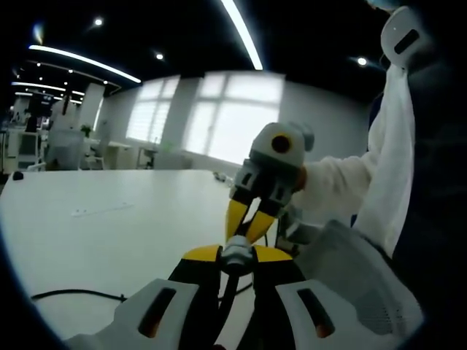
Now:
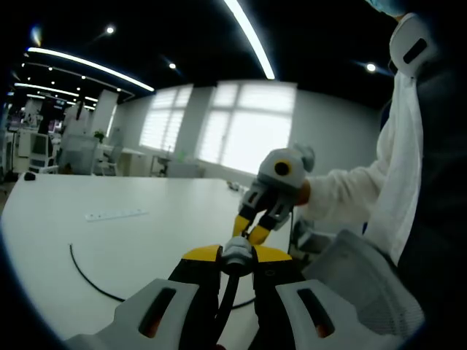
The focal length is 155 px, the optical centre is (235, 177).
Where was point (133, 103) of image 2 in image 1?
[119, 96]
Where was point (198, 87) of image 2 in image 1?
[185, 78]
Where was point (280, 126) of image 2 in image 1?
[267, 117]
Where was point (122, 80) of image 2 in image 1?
[109, 72]
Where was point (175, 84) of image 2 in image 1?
[162, 75]
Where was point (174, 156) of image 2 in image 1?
[160, 147]
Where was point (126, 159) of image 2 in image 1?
[113, 152]
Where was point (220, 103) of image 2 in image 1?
[207, 94]
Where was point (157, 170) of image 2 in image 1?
[144, 162]
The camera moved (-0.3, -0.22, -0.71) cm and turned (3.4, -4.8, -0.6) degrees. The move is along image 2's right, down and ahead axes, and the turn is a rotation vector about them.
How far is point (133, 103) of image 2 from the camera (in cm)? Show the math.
Match in image 1: (119, 96)
Lens distortion: too large to triangulate
Estimated depth ≈ 406.9 cm
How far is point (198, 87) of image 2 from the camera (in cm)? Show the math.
Match in image 1: (185, 78)
Lens distortion: too large to triangulate
Estimated depth ≈ 302.7 cm
